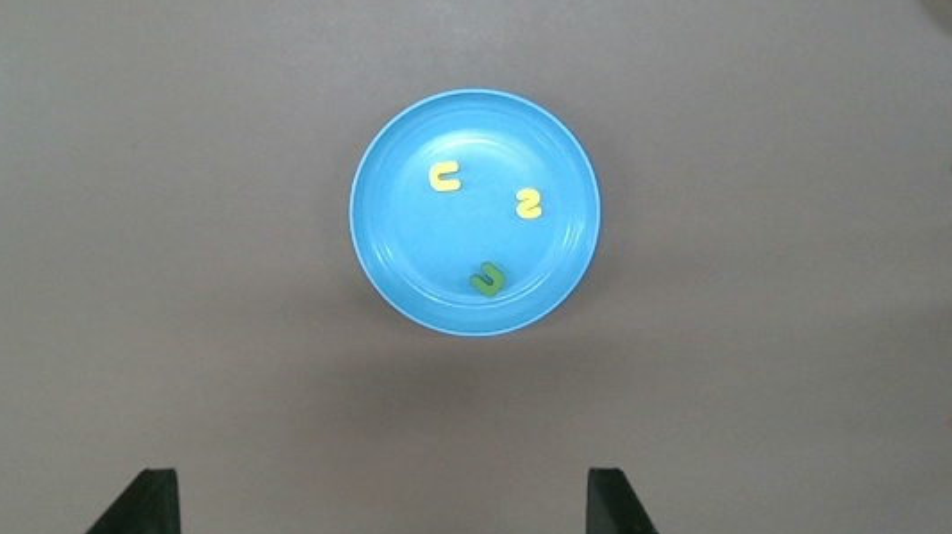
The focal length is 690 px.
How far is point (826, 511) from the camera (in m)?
0.59
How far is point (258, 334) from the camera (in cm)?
59.5
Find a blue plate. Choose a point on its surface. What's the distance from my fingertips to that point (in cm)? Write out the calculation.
Where the fingertips would meet: at (385, 483), depth ≈ 16.4 cm
Blue plate: at (477, 213), depth ≈ 56.6 cm
Ahead = object depth − fingertip depth = 56.6 − 16.4 = 40.2 cm
Right of the fingertips ≈ 5.0 cm
Down from the fingertips ≈ -6.9 cm
Distance = √(ahead² + right² + down²) = √(40.2² + 5.0² + (-6.9)²) = 41.1 cm
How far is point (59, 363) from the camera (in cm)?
60.8
